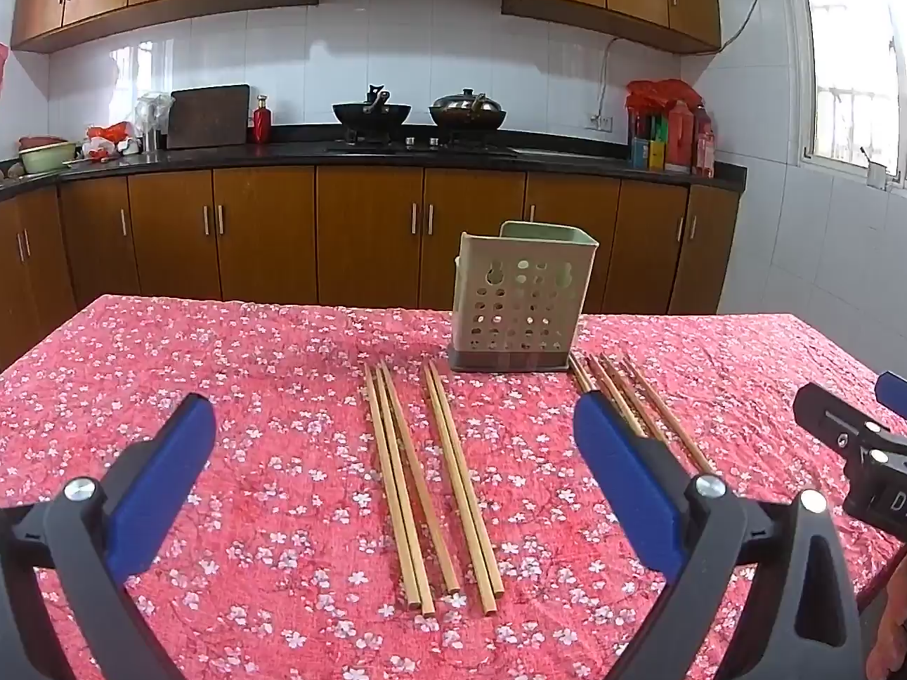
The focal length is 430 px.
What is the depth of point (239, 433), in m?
0.318
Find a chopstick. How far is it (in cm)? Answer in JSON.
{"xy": [404, 429], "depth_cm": 33.4}
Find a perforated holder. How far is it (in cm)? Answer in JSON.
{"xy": [521, 284], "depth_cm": 39.2}
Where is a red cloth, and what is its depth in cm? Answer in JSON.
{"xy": [271, 588], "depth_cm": 19.0}
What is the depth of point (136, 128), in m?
1.750
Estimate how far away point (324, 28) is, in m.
1.763
